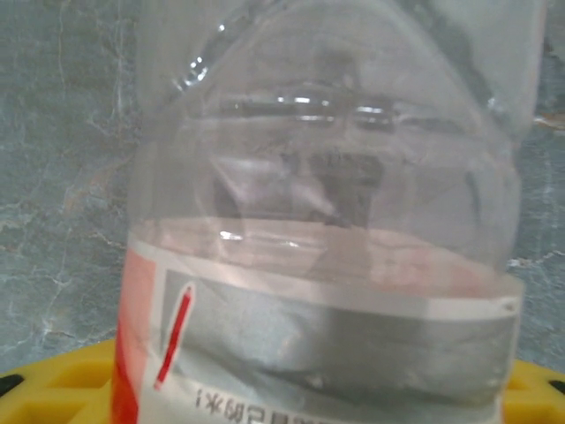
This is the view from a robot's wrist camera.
<question>From where this photo was taken, how far away is point (x=460, y=99)? Roughly is fine.</question>
<answer>114 mm</answer>
<question>Quick one: depth of point (x=512, y=128)? Roughly is fine.</question>
<answer>115 mm</answer>
<question>camera to point (x=300, y=48) distance pls
Roughly is fine.</question>
<answer>113 mm</answer>
<question>Point (x=61, y=291) and point (x=251, y=351): distance? Roughly is fine.</question>
<answer>89 mm</answer>
<question>I'd like the distance from the camera to point (x=550, y=362). Roughly is fine.</question>
<answer>115 mm</answer>
<question>How far is point (x=38, y=355) from where the picture was taken? Roughly is fine.</question>
<answer>110 mm</answer>
<question>Please determine how far apart point (x=460, y=99) and point (x=512, y=128) are. Roughly is fine.</question>
<answer>20 mm</answer>
